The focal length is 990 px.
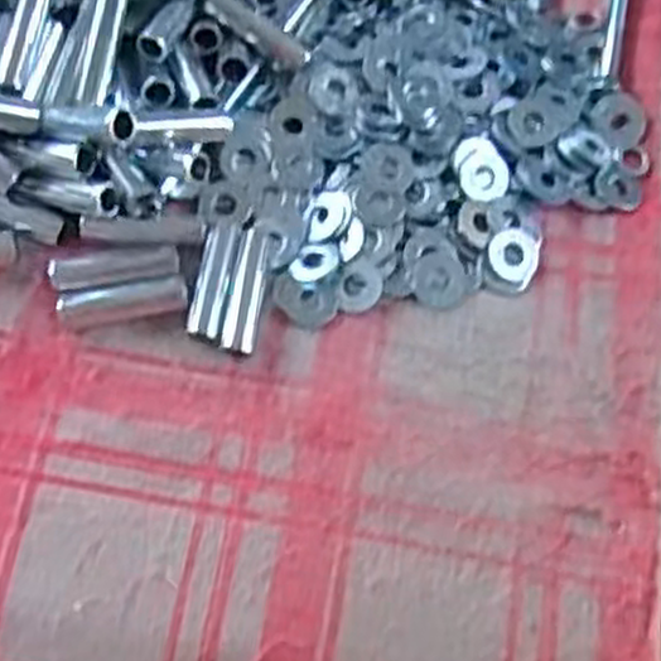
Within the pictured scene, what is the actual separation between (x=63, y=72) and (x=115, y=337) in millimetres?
95

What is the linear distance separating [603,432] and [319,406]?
0.306 feet

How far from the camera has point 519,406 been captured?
0.34 meters

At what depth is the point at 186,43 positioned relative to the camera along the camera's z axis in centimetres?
35.0

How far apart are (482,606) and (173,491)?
10.1cm

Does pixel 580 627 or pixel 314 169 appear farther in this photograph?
pixel 314 169

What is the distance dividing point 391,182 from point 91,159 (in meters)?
0.10

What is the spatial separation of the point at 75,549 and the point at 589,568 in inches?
6.22

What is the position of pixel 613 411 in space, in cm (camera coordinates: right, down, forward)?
(9.3, 2.7, 33.7)

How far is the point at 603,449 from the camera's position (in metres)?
0.33

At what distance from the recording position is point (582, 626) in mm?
307

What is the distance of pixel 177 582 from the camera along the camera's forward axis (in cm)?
29.9

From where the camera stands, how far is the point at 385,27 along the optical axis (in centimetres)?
37.1

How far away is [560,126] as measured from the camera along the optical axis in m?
0.37

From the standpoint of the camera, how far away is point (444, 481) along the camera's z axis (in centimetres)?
32.2

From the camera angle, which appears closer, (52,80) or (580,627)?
(580,627)

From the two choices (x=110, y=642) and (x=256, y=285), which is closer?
(x=110, y=642)

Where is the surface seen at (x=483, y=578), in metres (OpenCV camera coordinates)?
(0.047, 0.076, 0.310)

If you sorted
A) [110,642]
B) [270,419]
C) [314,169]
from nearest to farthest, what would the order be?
[110,642] → [270,419] → [314,169]

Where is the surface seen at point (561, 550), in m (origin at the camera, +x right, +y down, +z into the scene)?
(0.071, 0.068, 0.316)

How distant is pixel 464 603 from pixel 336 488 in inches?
2.04

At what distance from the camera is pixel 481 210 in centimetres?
35.3

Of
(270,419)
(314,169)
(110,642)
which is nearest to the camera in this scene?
(110,642)
